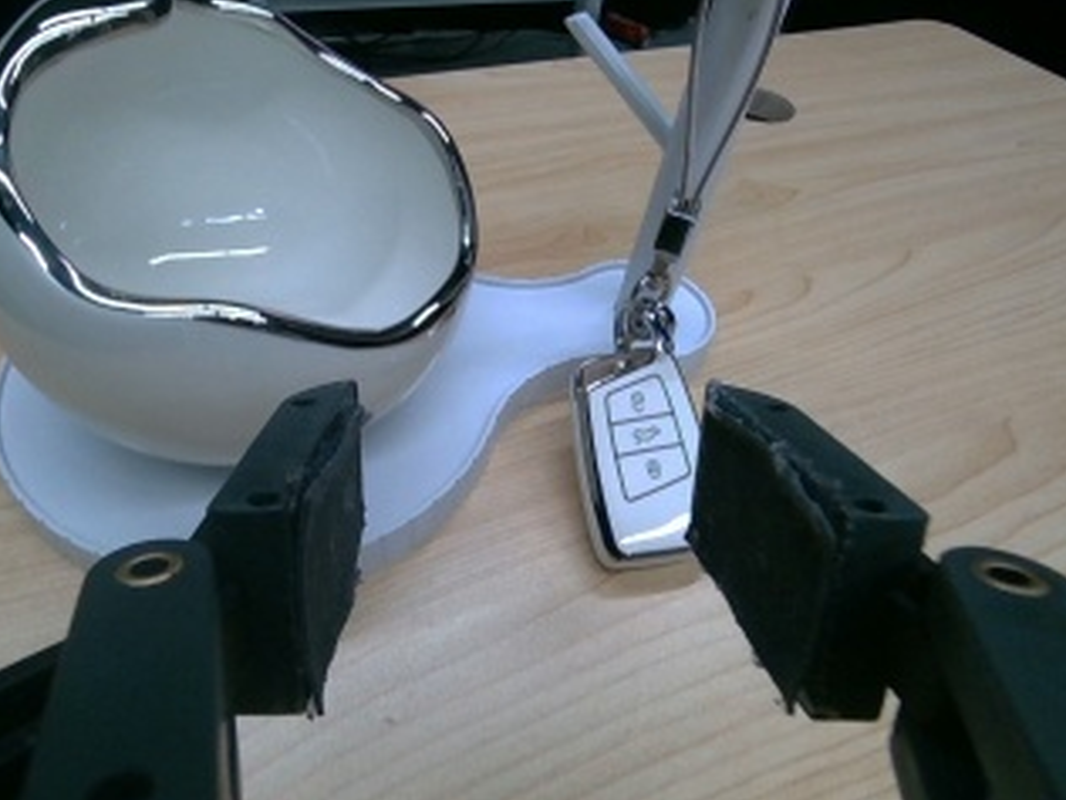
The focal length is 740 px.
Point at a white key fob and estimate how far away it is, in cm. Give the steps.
Location: (635, 416)
Edges: (635, 352), (635, 565)
Size in the image = 565 - 352 = 213 px
Actual size ≈ 6.7 cm
Depth = focal length × actual size / size in the image = 740 × 6.7 / 213 = 23.3 cm
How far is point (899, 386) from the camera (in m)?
0.284
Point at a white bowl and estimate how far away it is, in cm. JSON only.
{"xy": [214, 200], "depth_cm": 23.8}
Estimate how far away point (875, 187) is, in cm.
38.4
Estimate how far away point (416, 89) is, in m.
0.420
